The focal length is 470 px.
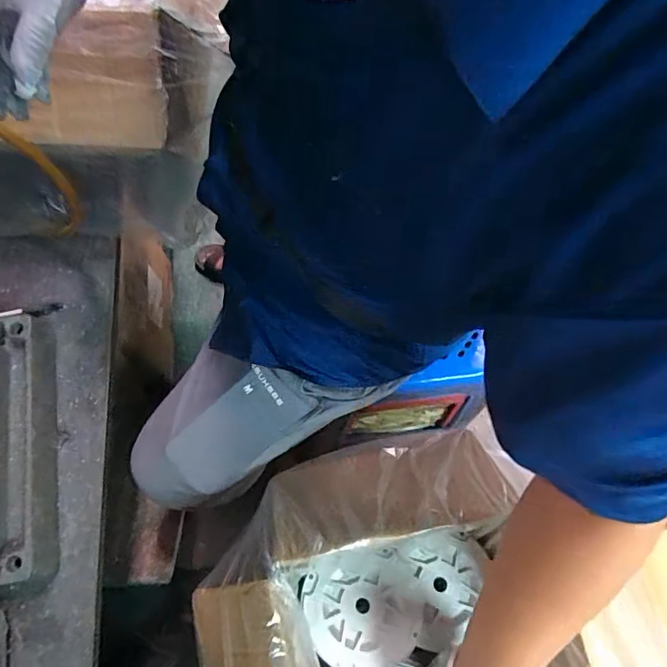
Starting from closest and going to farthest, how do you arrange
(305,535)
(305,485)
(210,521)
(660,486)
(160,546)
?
(660,486) → (305,535) → (305,485) → (160,546) → (210,521)

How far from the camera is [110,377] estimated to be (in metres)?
0.582

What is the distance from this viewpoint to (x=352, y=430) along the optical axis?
0.834 metres

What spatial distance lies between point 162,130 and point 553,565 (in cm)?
56.4

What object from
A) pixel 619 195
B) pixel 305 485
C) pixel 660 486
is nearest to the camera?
pixel 619 195

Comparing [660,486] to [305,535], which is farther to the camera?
[305,535]

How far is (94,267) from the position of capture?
2.049ft

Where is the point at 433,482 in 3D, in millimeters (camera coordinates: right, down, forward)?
(98, 151, 469)

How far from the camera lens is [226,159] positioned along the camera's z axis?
38.0cm

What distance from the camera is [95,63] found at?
499 millimetres

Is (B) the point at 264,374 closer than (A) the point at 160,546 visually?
Yes

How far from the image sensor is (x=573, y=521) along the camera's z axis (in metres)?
0.350

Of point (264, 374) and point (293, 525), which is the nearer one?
point (293, 525)

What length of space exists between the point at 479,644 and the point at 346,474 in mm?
196

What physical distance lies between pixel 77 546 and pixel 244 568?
0.687ft

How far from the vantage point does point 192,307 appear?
1360mm

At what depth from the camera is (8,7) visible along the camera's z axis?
33.1cm

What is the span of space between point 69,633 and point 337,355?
0.422 m

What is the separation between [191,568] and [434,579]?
671mm

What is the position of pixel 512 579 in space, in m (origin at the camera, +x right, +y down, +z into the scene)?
(0.141, 0.197, 0.370)

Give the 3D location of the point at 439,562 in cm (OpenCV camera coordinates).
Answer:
(12.6, 27.7, 55.6)

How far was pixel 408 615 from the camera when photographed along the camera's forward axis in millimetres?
518

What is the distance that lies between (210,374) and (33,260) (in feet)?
1.030
